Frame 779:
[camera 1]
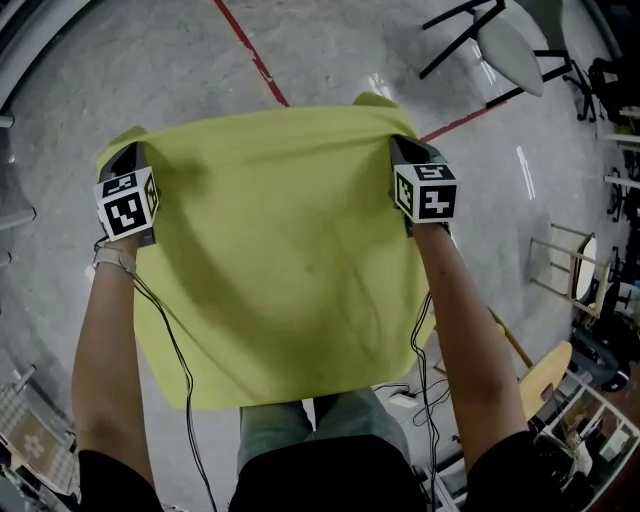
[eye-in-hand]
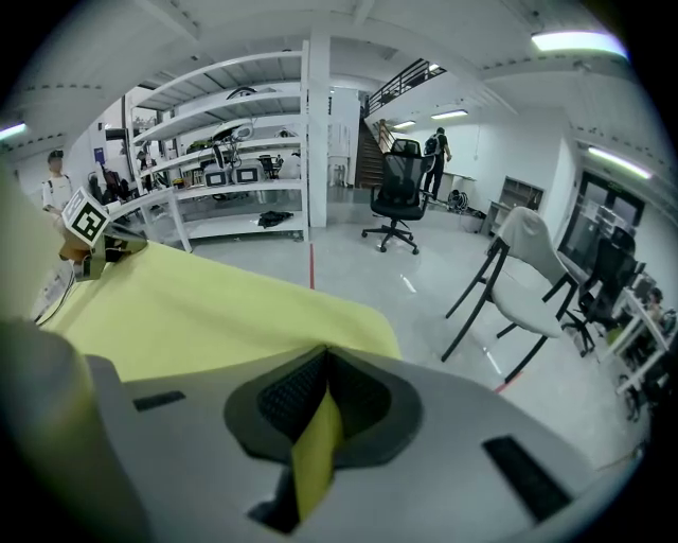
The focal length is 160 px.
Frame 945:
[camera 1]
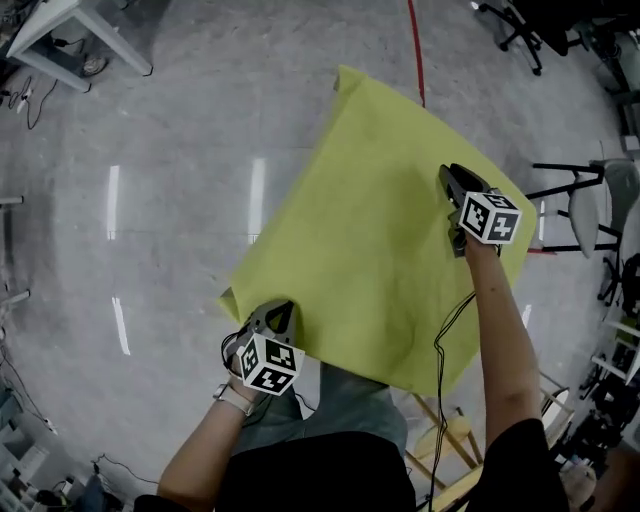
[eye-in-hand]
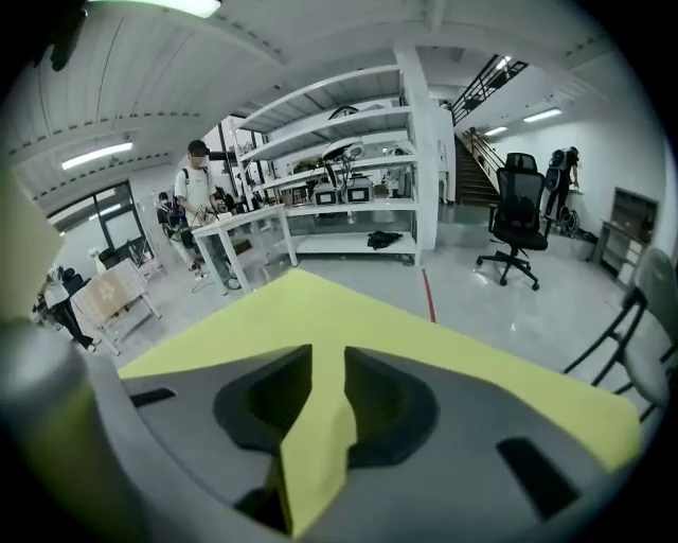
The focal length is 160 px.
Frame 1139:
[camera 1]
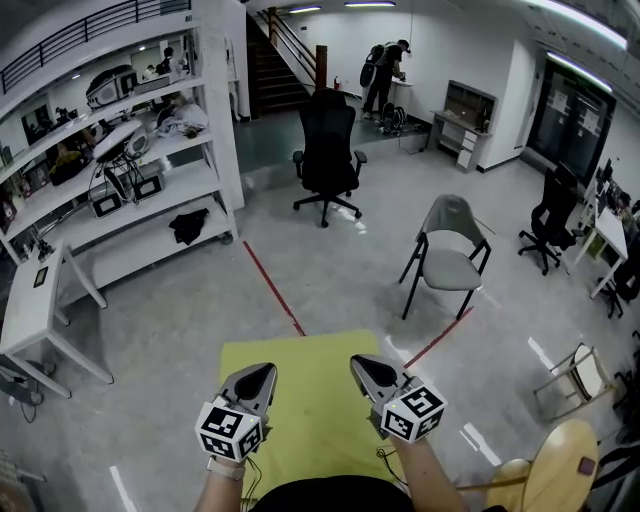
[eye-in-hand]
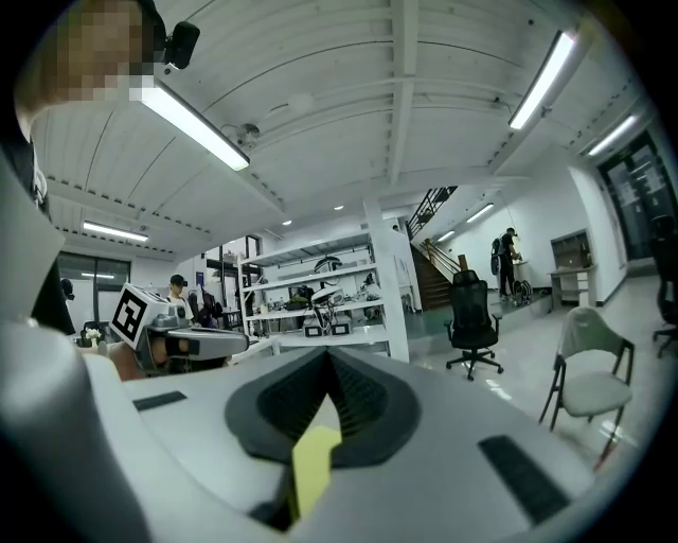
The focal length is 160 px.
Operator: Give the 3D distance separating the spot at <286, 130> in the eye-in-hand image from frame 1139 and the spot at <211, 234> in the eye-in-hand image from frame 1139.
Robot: 2.87 m
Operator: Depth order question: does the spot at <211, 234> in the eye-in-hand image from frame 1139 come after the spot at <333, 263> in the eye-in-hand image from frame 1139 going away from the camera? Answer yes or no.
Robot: yes
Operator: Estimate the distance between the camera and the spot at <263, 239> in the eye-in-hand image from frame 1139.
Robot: 7.77 m
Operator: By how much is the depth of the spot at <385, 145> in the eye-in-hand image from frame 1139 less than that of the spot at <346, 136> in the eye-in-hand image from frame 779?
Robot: 1.45 m
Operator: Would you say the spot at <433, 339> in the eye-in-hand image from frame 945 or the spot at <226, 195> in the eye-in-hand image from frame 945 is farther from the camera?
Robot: the spot at <226, 195> in the eye-in-hand image from frame 945
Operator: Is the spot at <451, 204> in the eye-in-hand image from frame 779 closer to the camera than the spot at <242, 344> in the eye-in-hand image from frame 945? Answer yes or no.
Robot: no
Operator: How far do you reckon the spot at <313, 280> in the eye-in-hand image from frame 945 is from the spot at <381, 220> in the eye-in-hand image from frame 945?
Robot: 2.13 m
